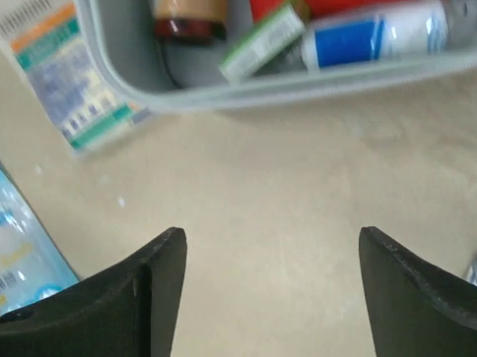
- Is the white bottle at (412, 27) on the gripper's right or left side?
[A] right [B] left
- A
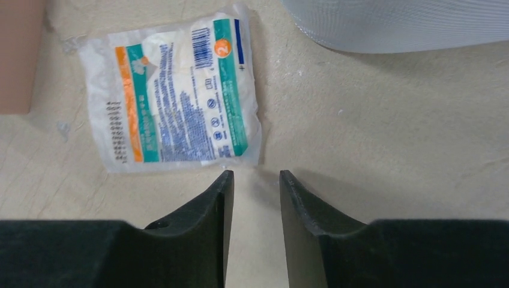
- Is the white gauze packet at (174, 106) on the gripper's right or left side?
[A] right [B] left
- B
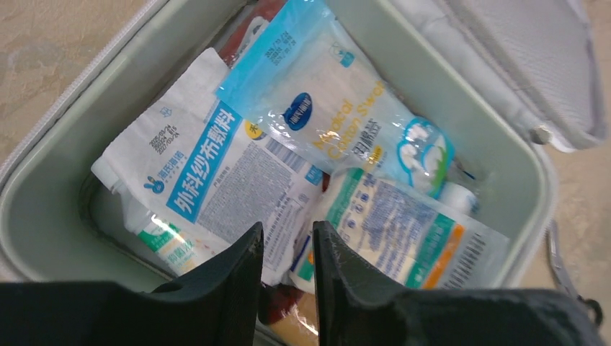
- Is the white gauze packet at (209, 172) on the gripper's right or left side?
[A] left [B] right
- A
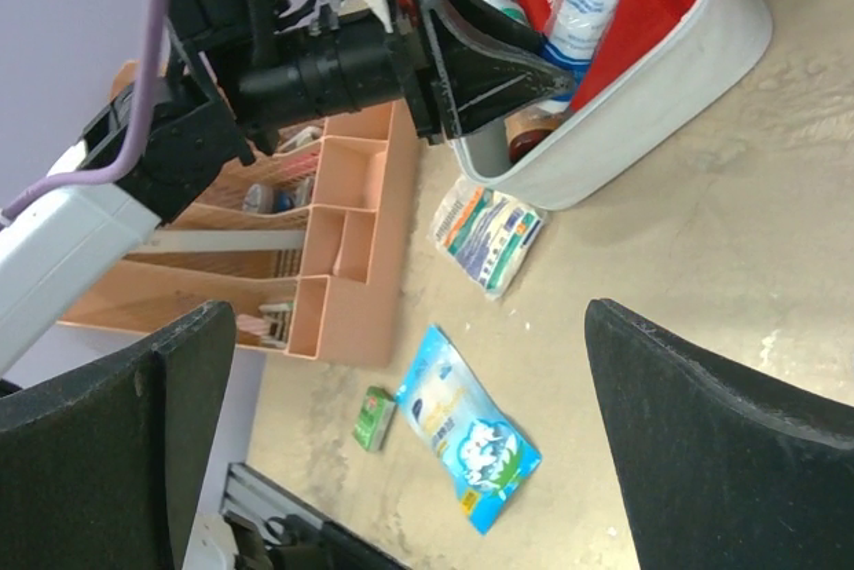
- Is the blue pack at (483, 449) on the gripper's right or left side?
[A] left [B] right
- B
